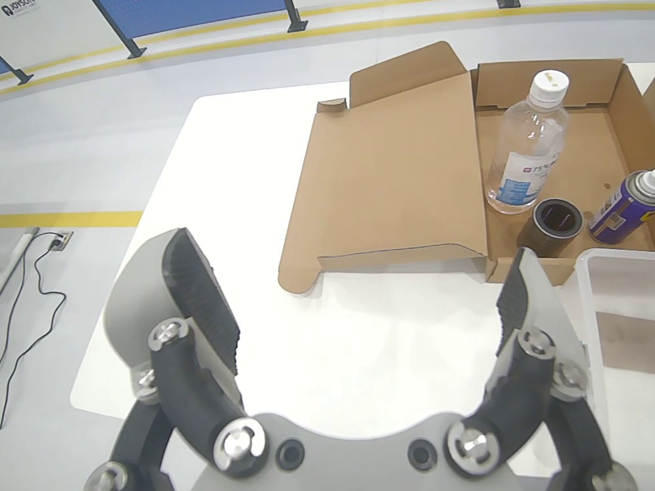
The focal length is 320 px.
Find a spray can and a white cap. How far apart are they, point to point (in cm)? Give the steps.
Spray can: pixel (644, 190), depth ≈ 29.6 cm
White cap: pixel (548, 89), depth ≈ 27.0 cm
Difference in the image plane ≈ 14.3 cm
Depth difference = 29.6 - 27.0 = 2.6 cm
Distance = sqrt(difference in the image plane^2 + depth difference^2) = sqrt(14.3^2 + 2.6^2) = 14.5 cm
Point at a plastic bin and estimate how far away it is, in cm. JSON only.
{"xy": [653, 417], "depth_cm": 28.9}
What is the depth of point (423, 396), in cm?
33.9
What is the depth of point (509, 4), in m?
1.977
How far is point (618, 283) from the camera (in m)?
0.325
